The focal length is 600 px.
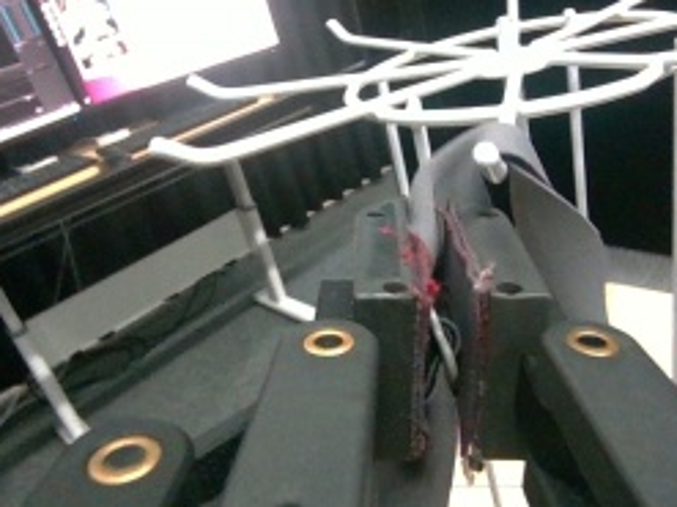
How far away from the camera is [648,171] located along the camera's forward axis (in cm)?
152.8

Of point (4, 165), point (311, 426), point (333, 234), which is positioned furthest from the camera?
point (333, 234)

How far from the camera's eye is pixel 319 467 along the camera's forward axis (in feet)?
0.180

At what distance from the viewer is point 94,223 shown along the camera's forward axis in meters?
2.018

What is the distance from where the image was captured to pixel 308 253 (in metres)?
2.481

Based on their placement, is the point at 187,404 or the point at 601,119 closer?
the point at 601,119

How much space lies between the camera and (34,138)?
1533 millimetres

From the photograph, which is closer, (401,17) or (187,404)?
(401,17)

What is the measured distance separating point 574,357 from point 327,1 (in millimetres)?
2677

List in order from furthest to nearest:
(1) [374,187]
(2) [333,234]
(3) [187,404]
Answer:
(1) [374,187] > (2) [333,234] > (3) [187,404]

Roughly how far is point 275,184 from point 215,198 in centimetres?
35.4

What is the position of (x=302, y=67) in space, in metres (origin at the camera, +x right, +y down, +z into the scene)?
(-0.147, -0.789, 2.500)

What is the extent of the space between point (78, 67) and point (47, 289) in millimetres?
755

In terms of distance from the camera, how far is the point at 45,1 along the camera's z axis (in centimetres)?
147.8

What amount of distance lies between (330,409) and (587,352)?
0.033 meters

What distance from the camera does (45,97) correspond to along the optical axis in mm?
1522

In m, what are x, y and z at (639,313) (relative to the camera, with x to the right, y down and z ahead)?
(0.345, 0.069, 0.664)

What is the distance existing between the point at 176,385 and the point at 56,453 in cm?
37.0

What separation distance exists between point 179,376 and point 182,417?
0.207 meters

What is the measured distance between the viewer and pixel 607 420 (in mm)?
59

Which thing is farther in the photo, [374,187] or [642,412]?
[374,187]

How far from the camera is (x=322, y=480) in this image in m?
0.053

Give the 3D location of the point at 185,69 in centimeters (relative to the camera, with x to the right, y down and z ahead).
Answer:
(-43.9, -53.0, 171.8)
